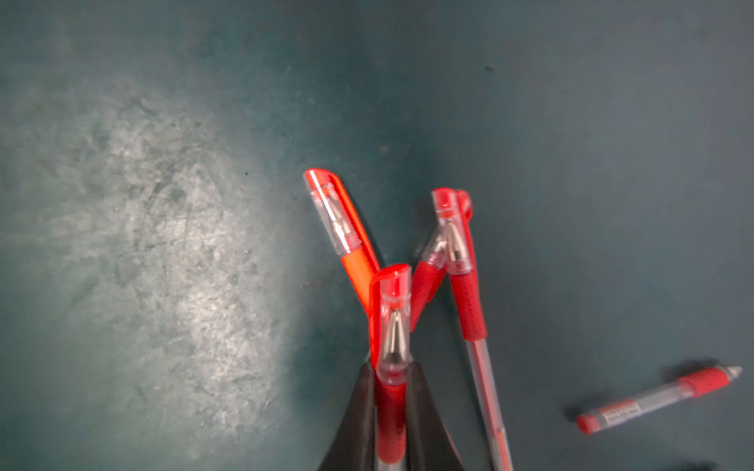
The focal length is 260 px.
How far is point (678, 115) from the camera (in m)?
0.178
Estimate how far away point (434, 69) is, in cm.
13.4
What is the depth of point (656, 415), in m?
0.172
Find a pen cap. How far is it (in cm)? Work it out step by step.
Location: (344, 236)
Endpoints: (313, 169), (351, 252)
Apparent span = sqrt((351 - 313)**2 + (252 - 169)**2) = 91 px
Real span ~ 3.8 cm
Depth = focal length * real span / apparent span = 260 * 3.8 / 91 = 10.9 cm
